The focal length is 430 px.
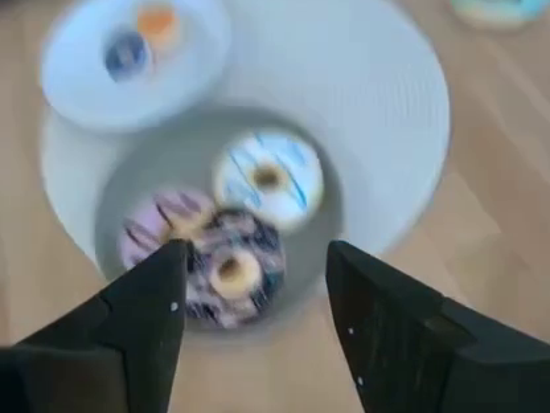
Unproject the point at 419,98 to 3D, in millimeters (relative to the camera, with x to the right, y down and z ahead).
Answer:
(122, -92, 380)

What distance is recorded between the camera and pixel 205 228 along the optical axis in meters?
0.267

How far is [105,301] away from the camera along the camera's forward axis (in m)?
0.069

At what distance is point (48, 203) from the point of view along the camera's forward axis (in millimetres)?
360

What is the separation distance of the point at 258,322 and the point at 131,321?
239mm

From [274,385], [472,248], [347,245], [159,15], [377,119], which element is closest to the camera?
[347,245]

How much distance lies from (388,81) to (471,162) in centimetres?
10.0

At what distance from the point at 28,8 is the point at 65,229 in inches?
12.87

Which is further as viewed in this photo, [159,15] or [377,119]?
[159,15]

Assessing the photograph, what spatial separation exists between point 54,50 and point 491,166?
1.389ft

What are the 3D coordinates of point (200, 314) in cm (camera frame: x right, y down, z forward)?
(-4.9, 7.1, 27.8)

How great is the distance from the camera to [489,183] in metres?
0.346

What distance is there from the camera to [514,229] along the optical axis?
0.329m

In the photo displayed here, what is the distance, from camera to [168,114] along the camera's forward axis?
38.0 centimetres

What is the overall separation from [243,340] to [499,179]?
22.7cm

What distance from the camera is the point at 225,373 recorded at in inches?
11.65

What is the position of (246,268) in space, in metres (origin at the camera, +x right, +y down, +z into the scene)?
(-0.019, 0.040, 0.280)

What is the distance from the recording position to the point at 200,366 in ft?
0.979

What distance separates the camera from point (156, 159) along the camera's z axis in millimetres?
361

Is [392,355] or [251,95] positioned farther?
[251,95]

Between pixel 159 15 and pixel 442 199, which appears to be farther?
pixel 159 15

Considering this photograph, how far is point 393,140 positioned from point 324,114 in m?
0.062

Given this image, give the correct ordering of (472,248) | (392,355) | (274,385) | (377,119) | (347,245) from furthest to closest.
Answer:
(377,119), (472,248), (274,385), (347,245), (392,355)
